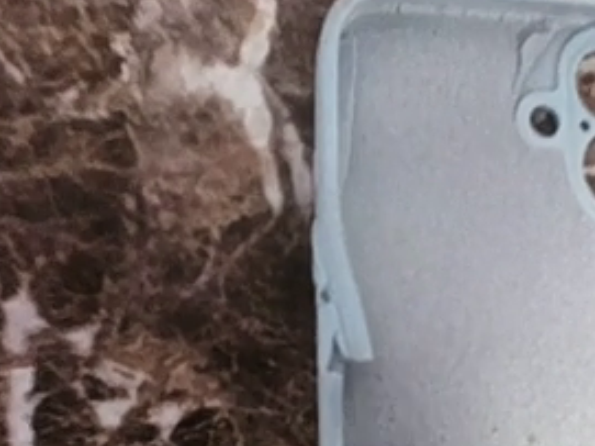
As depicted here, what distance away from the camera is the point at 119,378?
12.9cm

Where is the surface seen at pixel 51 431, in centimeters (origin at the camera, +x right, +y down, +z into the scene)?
(-4.4, 3.7, 12.7)

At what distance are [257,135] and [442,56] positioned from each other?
3.8 centimetres

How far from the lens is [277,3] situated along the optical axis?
140 mm

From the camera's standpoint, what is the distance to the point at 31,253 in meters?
0.131

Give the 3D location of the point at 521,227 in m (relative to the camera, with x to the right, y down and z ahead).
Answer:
(0.041, 0.001, 0.135)

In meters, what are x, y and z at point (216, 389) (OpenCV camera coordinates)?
(-0.015, 0.029, 0.130)

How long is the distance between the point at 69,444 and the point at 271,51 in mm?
80

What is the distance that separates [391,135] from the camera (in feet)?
0.447

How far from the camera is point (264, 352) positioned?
13.1 cm

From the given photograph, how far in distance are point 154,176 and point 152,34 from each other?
27 millimetres

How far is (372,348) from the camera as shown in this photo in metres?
0.130

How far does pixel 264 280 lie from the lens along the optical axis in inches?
5.24

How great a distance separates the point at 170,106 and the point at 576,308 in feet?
0.276

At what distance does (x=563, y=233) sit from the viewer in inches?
5.32

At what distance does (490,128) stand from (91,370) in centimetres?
8.5

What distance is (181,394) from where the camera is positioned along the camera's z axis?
0.425ft

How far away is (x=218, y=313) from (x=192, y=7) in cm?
5.7
